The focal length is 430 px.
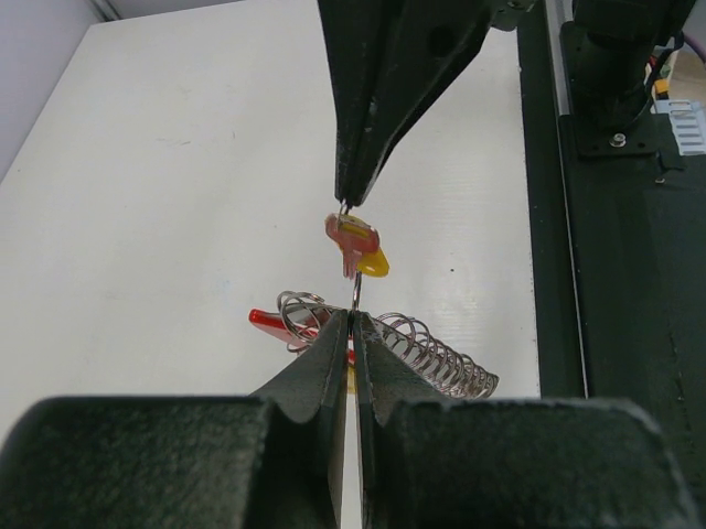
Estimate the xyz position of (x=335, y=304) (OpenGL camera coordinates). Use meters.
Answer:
(-0.018, -0.032, -0.415)

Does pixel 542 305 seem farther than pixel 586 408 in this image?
Yes

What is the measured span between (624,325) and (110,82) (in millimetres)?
746

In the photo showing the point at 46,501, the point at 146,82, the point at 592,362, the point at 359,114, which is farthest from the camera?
the point at 146,82

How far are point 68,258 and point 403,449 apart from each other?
0.59m

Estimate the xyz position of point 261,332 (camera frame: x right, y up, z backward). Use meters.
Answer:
(-0.090, -0.059, -0.419)

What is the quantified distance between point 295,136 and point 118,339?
303 mm

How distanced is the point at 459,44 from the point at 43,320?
1.761ft

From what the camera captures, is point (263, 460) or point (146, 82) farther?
point (146, 82)

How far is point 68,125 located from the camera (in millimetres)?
626

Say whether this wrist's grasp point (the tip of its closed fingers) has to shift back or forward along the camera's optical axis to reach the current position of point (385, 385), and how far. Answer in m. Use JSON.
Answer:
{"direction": "back", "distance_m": 0.065}

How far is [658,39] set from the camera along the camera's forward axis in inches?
14.18

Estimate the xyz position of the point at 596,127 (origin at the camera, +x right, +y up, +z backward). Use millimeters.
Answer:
(244, 146, -434)

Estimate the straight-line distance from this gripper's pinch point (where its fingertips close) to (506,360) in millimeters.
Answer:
253

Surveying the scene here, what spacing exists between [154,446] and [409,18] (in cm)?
11.5

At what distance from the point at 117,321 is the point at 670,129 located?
59.6 centimetres

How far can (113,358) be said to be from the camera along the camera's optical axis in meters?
0.44

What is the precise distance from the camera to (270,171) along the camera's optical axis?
50.7 centimetres

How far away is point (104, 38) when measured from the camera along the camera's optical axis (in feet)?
2.33

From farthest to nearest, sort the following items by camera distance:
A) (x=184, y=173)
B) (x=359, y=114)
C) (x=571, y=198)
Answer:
1. (x=184, y=173)
2. (x=571, y=198)
3. (x=359, y=114)

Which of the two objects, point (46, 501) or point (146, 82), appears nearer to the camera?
point (46, 501)

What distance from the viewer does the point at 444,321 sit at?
38.7cm

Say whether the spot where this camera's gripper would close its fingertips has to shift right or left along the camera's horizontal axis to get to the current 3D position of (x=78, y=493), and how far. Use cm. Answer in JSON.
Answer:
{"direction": "left", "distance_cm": 1.8}

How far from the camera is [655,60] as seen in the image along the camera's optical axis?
448 millimetres

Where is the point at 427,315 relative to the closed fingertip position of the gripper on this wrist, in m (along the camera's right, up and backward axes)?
(0.067, -0.023, -0.242)

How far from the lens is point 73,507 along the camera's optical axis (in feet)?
0.10

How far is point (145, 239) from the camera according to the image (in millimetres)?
501
